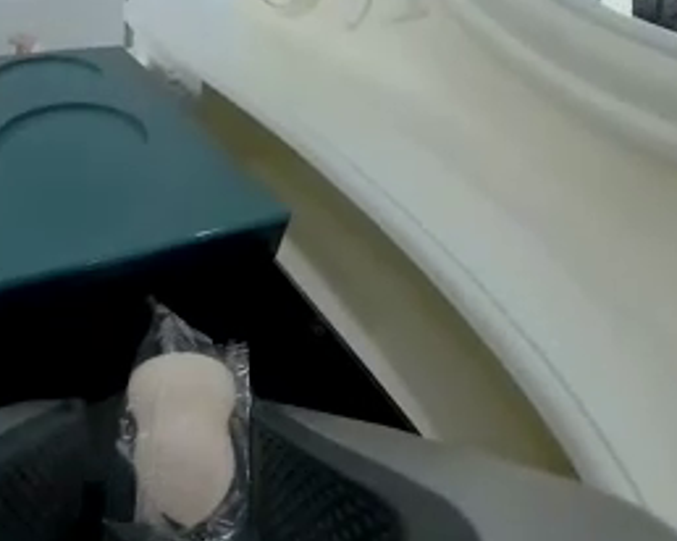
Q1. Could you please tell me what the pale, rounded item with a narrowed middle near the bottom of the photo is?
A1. It looks like a pale sponge in clear plastic wrapping.

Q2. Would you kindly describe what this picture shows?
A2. A gripper's dark jaws are around a pale object in clear plastic, with a teal-topped box on the left and a large cream-coloured curved surface on the right.

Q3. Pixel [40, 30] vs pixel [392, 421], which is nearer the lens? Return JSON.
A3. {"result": "pixel [392, 421]"}

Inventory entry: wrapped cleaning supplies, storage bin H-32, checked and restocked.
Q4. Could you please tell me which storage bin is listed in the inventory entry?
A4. The storage bin listed is H-32.

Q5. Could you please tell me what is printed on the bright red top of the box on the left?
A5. The top of the box on the left is actually dark teal rather than red, and it shows curved line markings.

